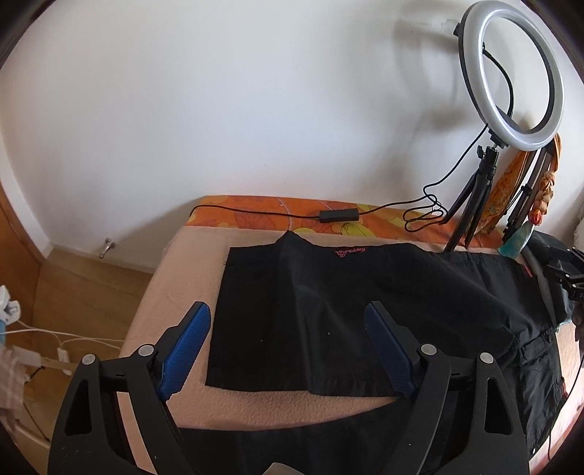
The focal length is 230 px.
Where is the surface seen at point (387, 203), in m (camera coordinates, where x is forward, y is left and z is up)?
(0.420, -0.200, 0.080)

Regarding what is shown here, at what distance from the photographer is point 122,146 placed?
36.7cm

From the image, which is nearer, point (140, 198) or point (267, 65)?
point (267, 65)

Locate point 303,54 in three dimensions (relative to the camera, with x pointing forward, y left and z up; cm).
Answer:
(24.4, -2.3, 27.8)

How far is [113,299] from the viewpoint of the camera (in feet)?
2.020

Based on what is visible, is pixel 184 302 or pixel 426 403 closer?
pixel 426 403

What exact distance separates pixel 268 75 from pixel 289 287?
309mm

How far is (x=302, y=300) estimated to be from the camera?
0.782 feet

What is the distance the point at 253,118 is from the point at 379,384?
0.415 meters

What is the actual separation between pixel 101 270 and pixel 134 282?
215 millimetres

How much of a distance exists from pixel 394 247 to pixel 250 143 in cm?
29.5

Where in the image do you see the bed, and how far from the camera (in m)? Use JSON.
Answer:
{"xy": [175, 292], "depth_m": 0.278}

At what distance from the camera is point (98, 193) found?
0.468 meters

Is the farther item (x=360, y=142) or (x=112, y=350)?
(x=112, y=350)

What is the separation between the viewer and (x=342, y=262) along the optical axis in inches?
12.14

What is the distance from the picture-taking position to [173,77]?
0.884ft

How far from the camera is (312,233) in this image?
1.179 ft

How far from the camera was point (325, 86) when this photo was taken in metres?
0.278
